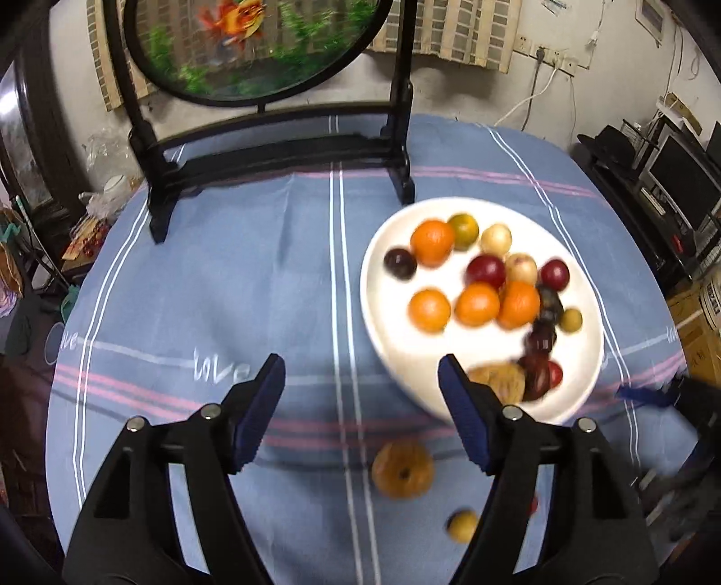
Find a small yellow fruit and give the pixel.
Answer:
(461, 525)

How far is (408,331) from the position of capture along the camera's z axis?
228 mm

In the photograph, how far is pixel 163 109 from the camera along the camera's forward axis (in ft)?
2.298

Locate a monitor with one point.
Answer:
(680, 179)

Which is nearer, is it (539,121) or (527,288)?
(527,288)

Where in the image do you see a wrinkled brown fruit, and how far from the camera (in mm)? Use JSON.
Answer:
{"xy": [403, 468], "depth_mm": 155}

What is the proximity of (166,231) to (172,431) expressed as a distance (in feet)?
1.090

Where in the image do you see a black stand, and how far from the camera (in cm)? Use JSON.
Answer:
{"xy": [280, 152], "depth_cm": 32.5}

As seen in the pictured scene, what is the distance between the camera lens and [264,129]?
43.7 centimetres

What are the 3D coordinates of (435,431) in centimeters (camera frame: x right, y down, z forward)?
(6.0, 11.5, 19.0)

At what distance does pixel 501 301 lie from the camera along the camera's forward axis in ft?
0.715

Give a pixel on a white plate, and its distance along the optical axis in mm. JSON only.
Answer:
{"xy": [387, 333], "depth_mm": 216}

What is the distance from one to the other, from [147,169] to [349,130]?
33.7cm

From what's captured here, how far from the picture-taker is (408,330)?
0.751 feet

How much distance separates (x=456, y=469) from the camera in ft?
0.566

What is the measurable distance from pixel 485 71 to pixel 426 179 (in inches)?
31.30

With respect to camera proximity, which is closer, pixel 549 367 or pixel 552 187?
pixel 549 367

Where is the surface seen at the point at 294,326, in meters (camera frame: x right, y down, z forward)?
(-0.058, 0.037, 0.236)

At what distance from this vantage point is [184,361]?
0.211 meters

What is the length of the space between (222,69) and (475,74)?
0.916 metres

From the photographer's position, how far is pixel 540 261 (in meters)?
0.272

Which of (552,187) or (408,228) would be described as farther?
(552,187)
